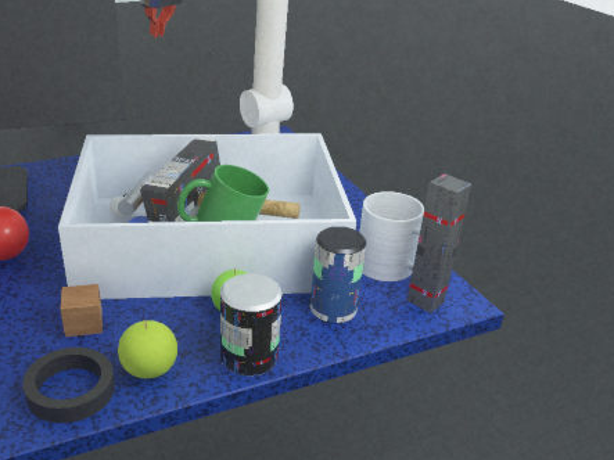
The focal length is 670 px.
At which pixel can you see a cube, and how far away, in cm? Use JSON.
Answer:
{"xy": [81, 309], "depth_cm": 84.4}

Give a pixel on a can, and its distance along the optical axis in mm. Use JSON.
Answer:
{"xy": [337, 273], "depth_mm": 877}

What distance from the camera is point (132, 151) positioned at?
1138 mm

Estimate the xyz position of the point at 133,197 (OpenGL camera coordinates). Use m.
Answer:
(-0.269, 0.051, -1.031)

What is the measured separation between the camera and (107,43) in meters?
1.105

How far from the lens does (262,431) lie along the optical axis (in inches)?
62.70

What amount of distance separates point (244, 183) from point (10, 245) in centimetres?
35.8

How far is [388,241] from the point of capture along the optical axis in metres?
0.985

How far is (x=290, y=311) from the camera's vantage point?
0.942 meters

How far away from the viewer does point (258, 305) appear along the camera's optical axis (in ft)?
2.526

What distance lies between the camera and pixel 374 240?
0.993m

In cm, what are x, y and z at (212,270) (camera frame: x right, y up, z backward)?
(-13.3, -5.8, -93.7)

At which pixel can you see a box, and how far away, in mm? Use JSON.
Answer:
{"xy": [176, 178], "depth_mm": 979}

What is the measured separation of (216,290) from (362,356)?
0.697 ft

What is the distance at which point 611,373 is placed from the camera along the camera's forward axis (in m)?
1.870
